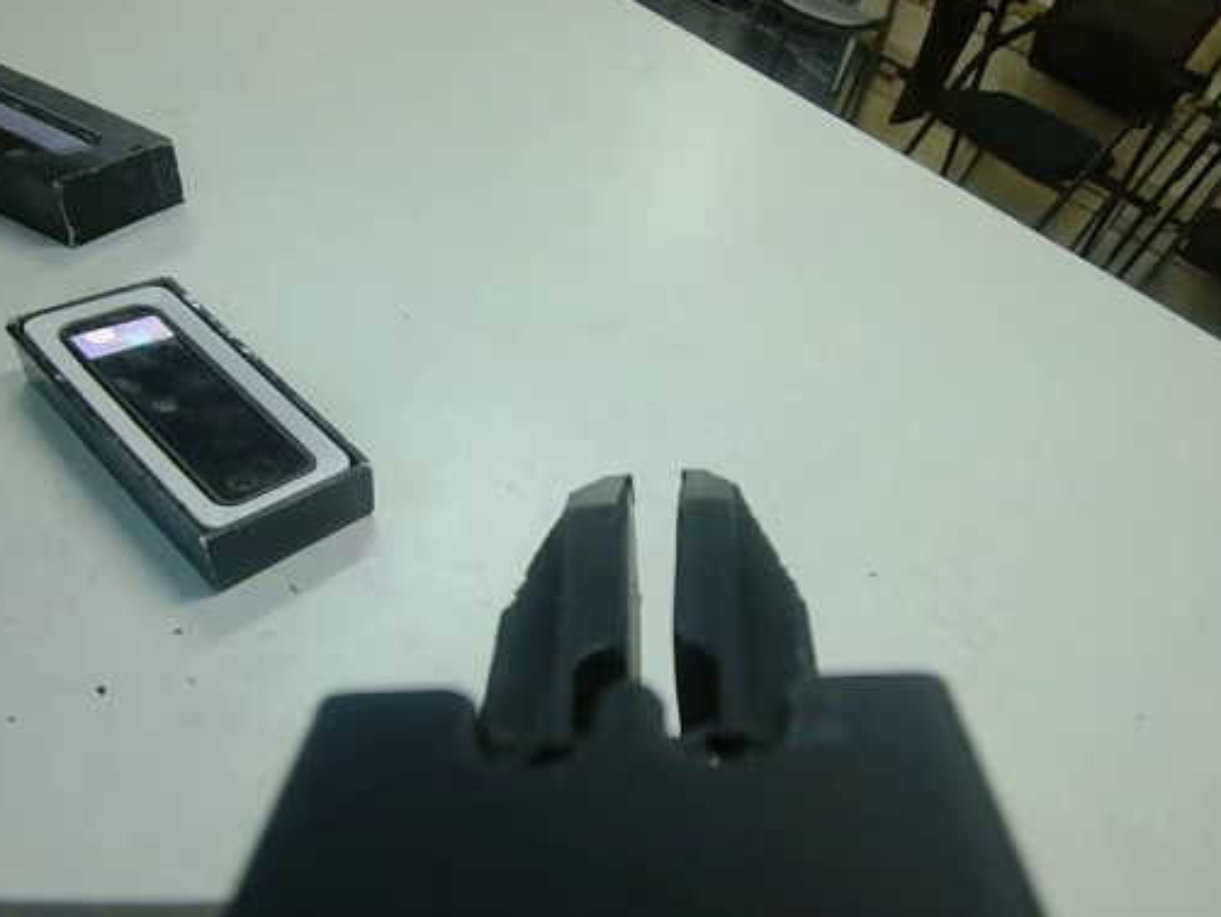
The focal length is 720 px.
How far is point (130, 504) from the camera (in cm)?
20.3
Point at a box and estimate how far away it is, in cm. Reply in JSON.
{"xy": [215, 519], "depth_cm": 18.1}
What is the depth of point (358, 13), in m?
0.472
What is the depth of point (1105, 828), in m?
0.216
